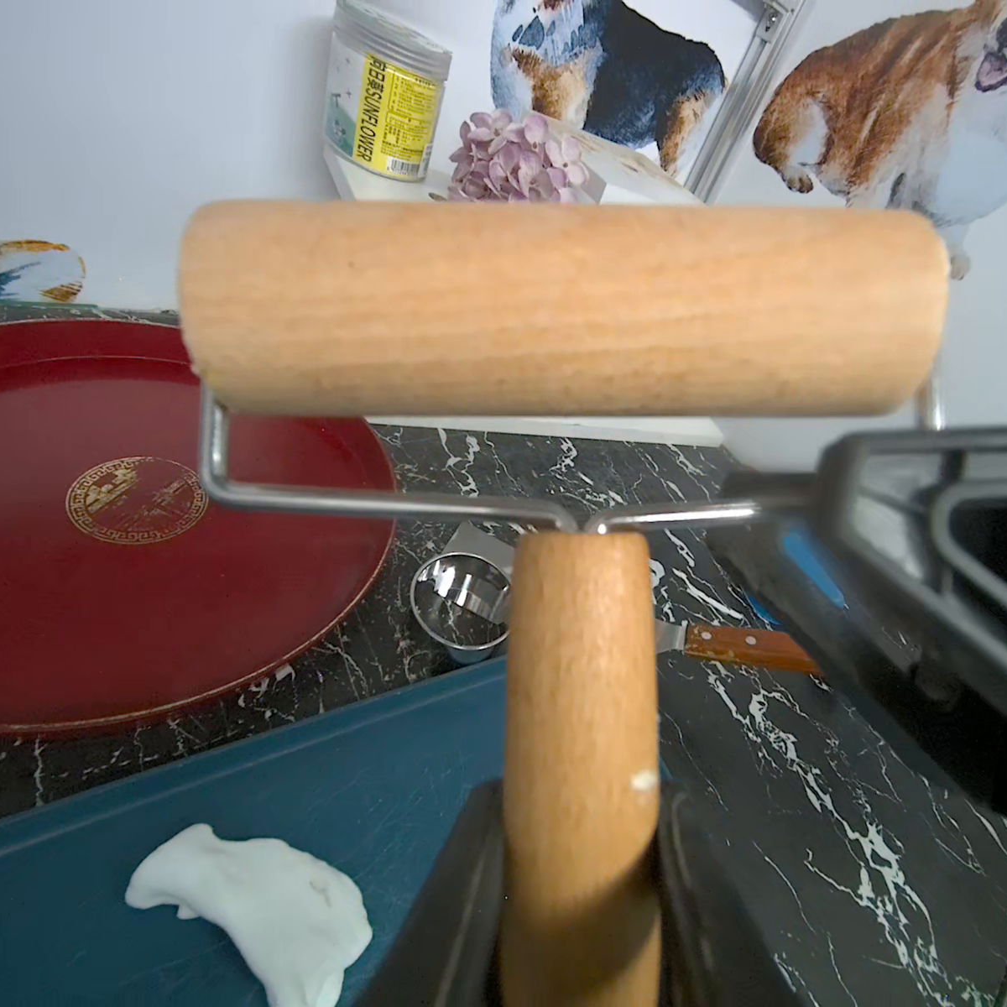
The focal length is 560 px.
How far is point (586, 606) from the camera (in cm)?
7.9
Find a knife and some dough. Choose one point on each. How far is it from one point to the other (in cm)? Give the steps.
Knife: at (766, 648), depth: about 38.2 cm
Dough: at (263, 889), depth: about 23.6 cm
Difference across the image: about 26.4 cm
Depth difference = 38.2 - 23.6 = 14.6 cm
Straight-line distance = sqrt(difference across the image^2 + depth difference^2) = sqrt(26.4^2 + 14.6^2) = 30.2 cm
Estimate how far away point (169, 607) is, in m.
0.32
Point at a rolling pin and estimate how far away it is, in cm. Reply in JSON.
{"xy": [464, 309], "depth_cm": 7.7}
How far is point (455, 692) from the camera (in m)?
0.35
